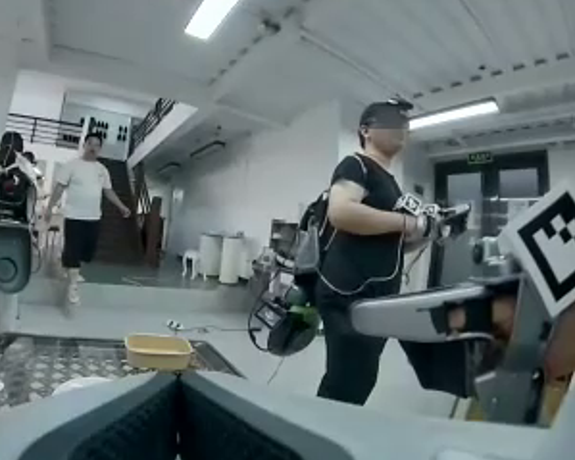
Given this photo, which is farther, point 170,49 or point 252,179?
point 252,179

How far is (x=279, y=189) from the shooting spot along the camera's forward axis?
4175 millimetres

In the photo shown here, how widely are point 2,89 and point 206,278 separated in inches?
147.75

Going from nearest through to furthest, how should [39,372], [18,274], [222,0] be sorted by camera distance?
[39,372]
[18,274]
[222,0]

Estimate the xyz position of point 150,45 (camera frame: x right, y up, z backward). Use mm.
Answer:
(-1254, 1935, -2444)

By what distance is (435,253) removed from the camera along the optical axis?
5.20 meters

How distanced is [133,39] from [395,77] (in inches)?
110.86

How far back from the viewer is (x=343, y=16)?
2256 millimetres

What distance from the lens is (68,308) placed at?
7.465 feet

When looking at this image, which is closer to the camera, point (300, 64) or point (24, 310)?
point (24, 310)

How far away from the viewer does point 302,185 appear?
12.707ft

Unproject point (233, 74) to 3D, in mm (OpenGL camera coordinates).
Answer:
(-496, 1710, -2955)

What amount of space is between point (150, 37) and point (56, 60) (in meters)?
1.10

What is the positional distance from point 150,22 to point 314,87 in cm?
200.2

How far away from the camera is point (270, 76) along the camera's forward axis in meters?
3.14

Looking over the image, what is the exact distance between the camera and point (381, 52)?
2746 mm

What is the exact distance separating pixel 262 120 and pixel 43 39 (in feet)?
9.41

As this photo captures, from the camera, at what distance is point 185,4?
6.444 ft

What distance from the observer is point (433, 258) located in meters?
5.21

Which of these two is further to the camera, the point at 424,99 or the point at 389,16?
the point at 424,99

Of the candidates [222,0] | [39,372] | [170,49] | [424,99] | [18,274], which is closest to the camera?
[39,372]

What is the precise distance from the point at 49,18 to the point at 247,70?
6.571 feet

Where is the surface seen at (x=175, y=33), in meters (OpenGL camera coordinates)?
(-0.925, 1.904, -2.324)
